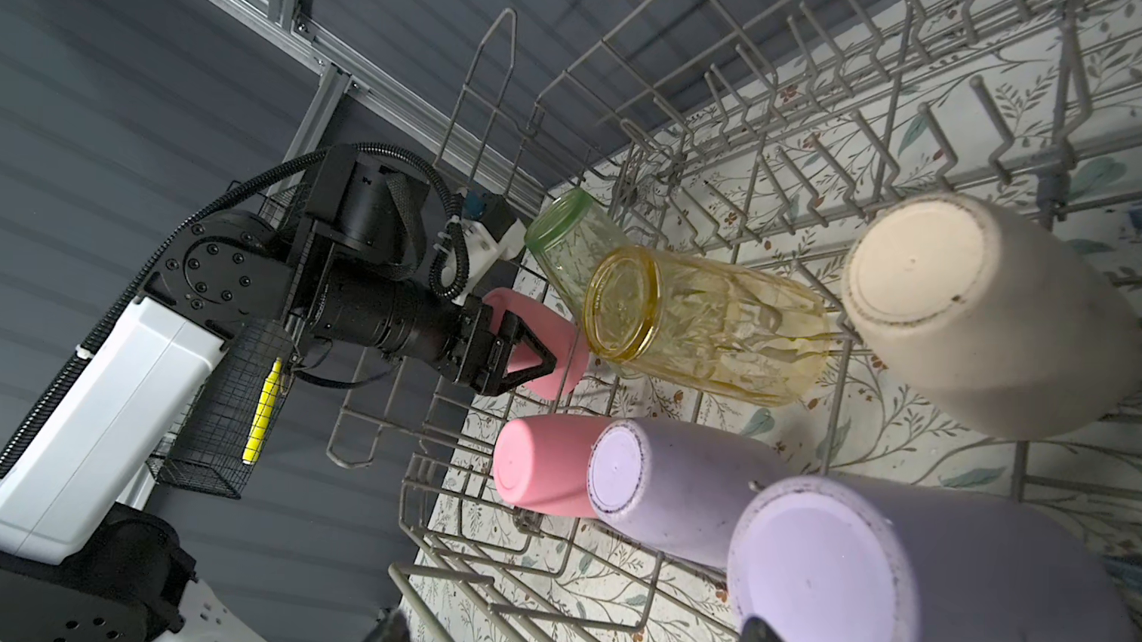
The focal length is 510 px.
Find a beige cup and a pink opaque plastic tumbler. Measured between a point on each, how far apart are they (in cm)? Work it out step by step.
Beige cup: pixel (983, 310), depth ≈ 16.1 cm
Pink opaque plastic tumbler: pixel (546, 445), depth ≈ 35.7 cm
Difference across the image ≈ 16.6 cm
Depth difference = 35.7 - 16.1 = 19.6 cm
Distance = √(difference across the image² + depth difference²) = √(16.6² + 19.6²) = 25.7 cm
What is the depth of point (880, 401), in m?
0.320
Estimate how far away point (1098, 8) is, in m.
0.302
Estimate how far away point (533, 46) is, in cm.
66.7
